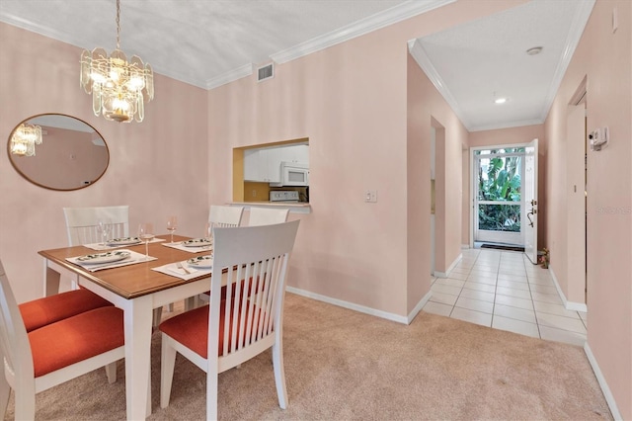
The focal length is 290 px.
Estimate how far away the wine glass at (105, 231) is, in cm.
214.6
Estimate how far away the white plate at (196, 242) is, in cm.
214.1
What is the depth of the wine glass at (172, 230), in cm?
197.3
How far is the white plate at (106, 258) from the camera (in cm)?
164.5
